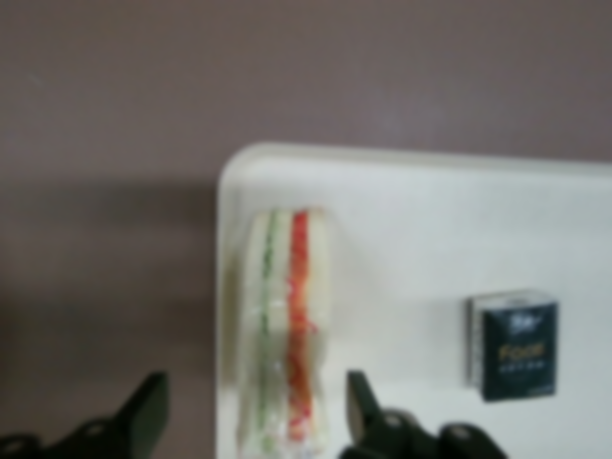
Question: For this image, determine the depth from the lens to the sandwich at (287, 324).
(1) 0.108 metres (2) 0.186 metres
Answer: 2

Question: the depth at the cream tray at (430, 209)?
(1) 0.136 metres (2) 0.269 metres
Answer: 2

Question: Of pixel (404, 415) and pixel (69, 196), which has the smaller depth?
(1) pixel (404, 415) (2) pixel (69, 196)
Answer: 1

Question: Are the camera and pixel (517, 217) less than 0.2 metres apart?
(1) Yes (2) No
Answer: 2

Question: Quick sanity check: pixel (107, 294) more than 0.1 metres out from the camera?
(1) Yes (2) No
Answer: 1

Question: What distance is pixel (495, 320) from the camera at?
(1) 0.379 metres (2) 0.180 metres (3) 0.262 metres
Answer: 3

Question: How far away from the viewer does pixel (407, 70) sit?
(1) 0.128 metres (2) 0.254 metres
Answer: 2

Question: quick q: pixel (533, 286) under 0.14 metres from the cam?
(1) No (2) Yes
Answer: 1

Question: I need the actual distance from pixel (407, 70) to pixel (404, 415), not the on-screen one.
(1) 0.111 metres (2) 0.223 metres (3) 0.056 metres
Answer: 2

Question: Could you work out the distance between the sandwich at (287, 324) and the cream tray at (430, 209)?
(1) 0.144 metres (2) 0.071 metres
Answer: 1

